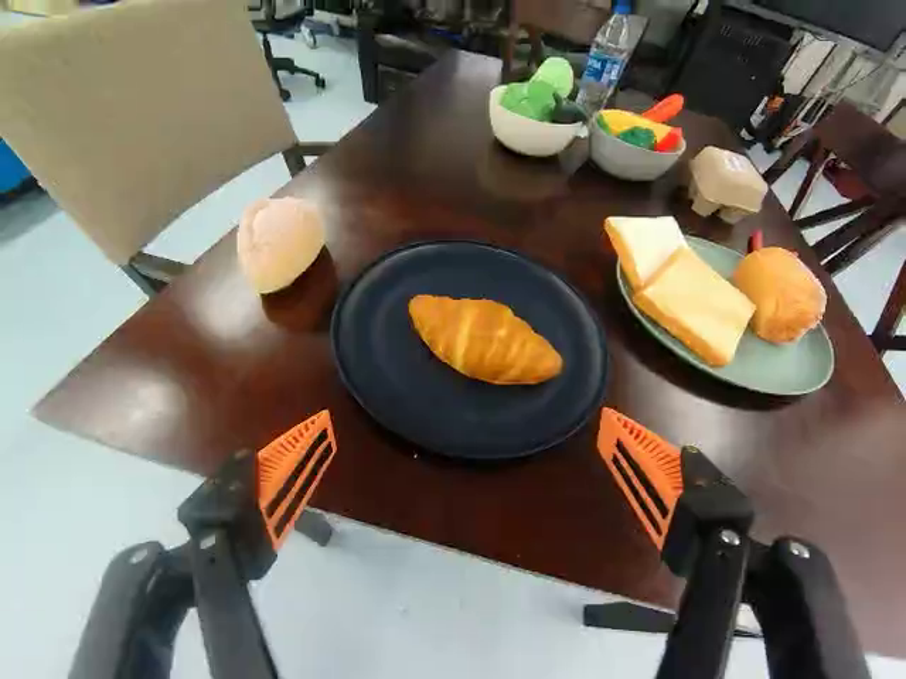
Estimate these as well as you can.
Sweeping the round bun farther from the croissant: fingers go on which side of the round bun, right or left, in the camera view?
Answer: Left.
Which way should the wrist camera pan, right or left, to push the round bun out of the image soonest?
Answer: Left.
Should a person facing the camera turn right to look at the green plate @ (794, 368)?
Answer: No.
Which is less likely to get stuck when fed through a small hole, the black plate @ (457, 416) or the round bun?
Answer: The round bun.
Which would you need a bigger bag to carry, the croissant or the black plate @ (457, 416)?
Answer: The black plate.
